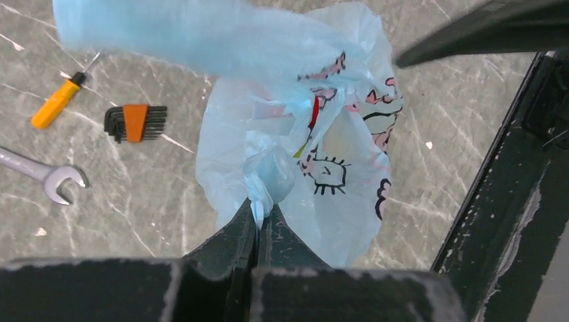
Do you see an orange-handled screwdriver anywhere? True or false?
Answer: true
Locate a wrench with one point.
Answer: [22, 166]
Give me the range from the camera to pixel [361, 261]. (in inches) Number only.
Answer: 16.1
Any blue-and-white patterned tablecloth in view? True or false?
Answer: false
How far away from the viewer does pixel [104, 123] sit, in inches? Number only.
Answer: 16.4
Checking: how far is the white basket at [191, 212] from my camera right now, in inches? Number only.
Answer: not found
